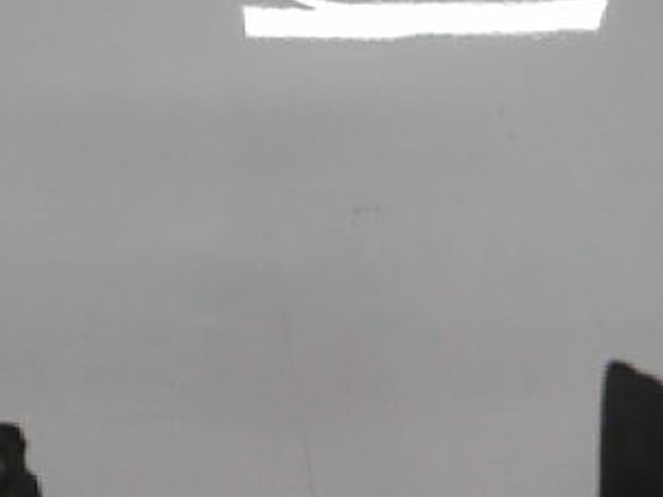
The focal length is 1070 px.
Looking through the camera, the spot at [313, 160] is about 353 millimetres away.
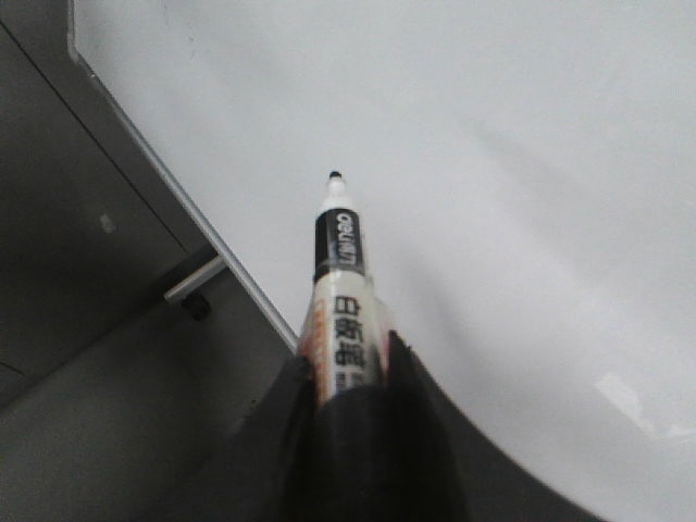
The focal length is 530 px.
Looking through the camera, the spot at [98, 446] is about 1134 millimetres away.
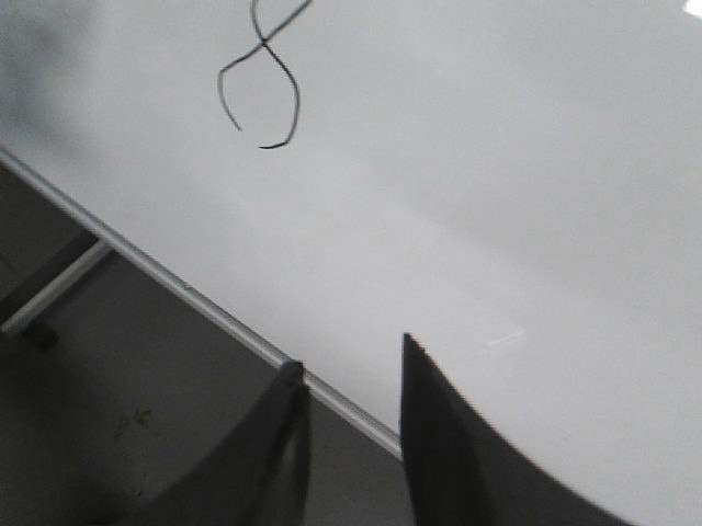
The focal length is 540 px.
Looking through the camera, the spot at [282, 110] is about 367 millimetres away.
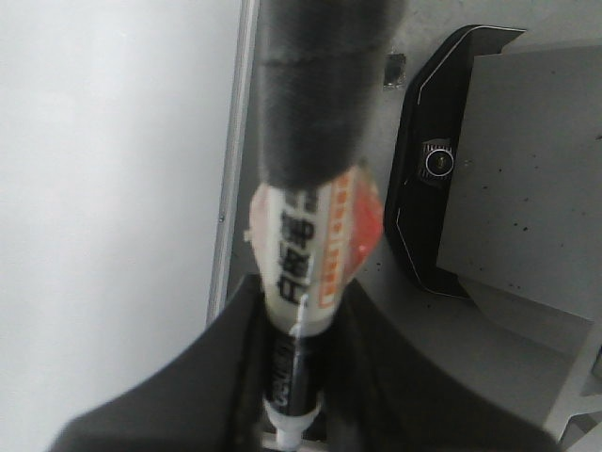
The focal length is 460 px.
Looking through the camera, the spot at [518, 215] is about 632 millimetres away.
